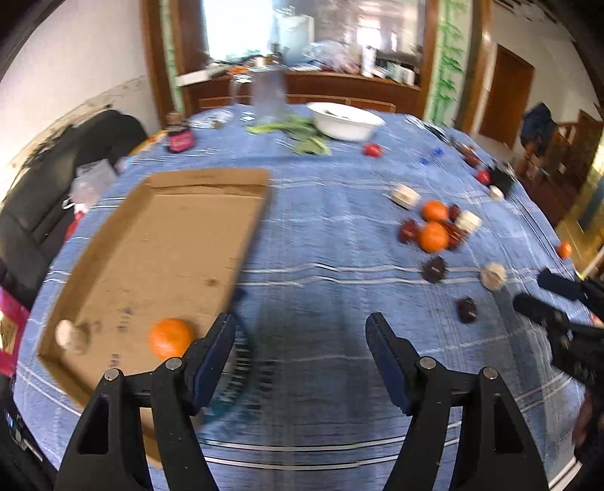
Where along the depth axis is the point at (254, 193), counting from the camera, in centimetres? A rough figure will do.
29 centimetres.
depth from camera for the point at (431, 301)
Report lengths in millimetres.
191 millimetres.
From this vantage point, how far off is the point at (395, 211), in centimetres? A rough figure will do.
27 centimetres.
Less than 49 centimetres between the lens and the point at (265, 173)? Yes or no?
Yes.
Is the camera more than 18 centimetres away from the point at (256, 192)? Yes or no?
Yes.
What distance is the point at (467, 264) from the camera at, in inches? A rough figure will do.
9 inches.
